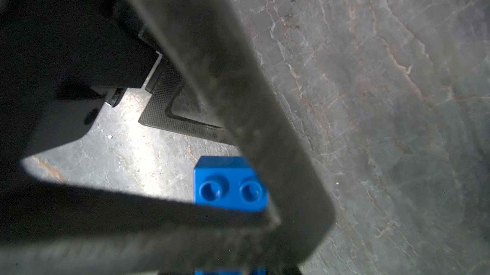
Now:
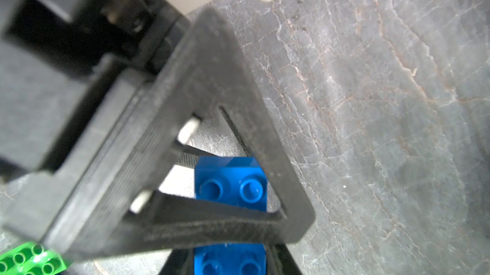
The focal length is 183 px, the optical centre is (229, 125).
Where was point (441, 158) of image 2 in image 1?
[437, 157]
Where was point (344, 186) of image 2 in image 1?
[337, 183]
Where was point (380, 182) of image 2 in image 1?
[373, 179]
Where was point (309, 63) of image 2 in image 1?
[302, 61]
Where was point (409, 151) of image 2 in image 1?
[403, 149]
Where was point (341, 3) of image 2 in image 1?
[335, 1]
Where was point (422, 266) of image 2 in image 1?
[416, 266]
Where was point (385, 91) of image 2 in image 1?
[379, 89]
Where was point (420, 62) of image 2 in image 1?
[415, 59]
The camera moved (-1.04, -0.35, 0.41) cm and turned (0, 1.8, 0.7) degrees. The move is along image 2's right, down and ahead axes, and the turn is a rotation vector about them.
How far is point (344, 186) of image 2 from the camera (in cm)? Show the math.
In image 1: (337, 183)
Lens distortion: small
Corrected for the turn = (337, 183) rotated by (0, -1.8, -0.7) degrees = (330, 181)
Parallax in x = 330 − 344 = -14 px
Pixels from centre = 330 − 229 = 101 px
Depth = (focal length × move right − pixels from centre × move ahead) ÷ parallax = (183 × (-1.04) − 101 × 0.41) ÷ (-14) = (-190.32 − 41.41) ÷ (-14) = -231.73 ÷ (-14) = 16.6 cm
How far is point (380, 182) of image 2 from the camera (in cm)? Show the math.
In image 1: (373, 179)
Lens distortion: small
Corrected for the turn = (373, 179) rotated by (0, -1.8, -0.7) degrees = (365, 176)
Parallax in x = 365 − 380 = -15 px
Pixels from centre = 365 − 229 = 136 px
Depth = (focal length × move right − pixels from centre × move ahead) ÷ parallax = (183 × (-1.04) − 136 × 0.41) ÷ (-15) = (-190.32 − 55.76) ÷ (-15) = -246.08 ÷ (-15) = 16.4 cm
